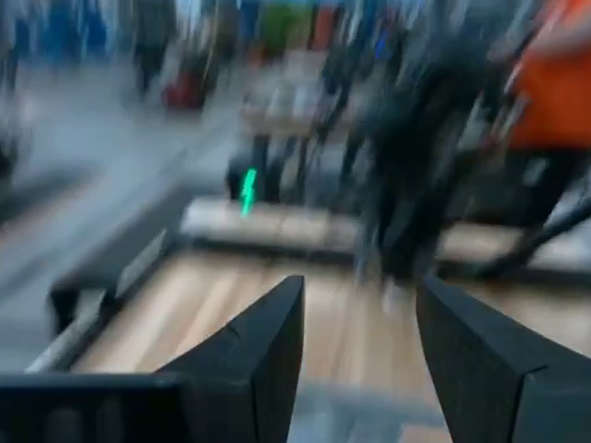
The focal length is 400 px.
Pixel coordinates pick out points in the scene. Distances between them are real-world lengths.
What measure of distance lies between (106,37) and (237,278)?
502.7 cm

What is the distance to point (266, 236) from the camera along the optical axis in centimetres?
67.7

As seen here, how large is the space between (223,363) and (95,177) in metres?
3.342

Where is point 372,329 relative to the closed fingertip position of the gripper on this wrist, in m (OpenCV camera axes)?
(0.079, 0.118, 0.394)

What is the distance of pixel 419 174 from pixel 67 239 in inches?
94.39

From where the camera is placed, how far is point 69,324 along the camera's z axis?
52.2 cm

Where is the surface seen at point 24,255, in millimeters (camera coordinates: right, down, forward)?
(-1384, 175, 2147)

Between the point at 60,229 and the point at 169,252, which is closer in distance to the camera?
the point at 169,252

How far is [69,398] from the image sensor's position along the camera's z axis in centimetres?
3.7

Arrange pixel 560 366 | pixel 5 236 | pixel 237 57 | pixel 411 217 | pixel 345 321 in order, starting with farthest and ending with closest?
1. pixel 237 57
2. pixel 5 236
3. pixel 345 321
4. pixel 411 217
5. pixel 560 366

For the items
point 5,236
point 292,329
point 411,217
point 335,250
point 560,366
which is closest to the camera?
point 560,366

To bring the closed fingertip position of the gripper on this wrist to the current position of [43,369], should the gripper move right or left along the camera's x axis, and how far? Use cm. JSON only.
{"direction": "left", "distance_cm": 27.8}

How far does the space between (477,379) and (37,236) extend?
266.6 centimetres

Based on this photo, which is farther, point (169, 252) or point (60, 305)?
point (169, 252)

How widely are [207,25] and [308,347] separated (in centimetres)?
469.9

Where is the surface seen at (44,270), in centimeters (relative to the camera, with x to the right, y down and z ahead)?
(-121.1, 23.8, 202.9)

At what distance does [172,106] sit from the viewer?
189.59 inches

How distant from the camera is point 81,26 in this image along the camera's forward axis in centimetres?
463.9

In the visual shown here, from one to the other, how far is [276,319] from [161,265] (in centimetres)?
58.7

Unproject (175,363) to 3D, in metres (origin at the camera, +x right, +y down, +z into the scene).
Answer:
(-0.018, 0.022, 0.062)

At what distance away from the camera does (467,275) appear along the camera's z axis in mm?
600

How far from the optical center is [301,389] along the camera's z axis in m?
0.400

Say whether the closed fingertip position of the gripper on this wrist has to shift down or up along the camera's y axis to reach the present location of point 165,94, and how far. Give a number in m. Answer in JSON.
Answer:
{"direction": "up", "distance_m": 1.501}

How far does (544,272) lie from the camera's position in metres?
0.579

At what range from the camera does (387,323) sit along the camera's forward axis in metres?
0.513

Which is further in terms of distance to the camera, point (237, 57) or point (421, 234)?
point (237, 57)

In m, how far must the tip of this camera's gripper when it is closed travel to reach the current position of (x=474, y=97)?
0.255
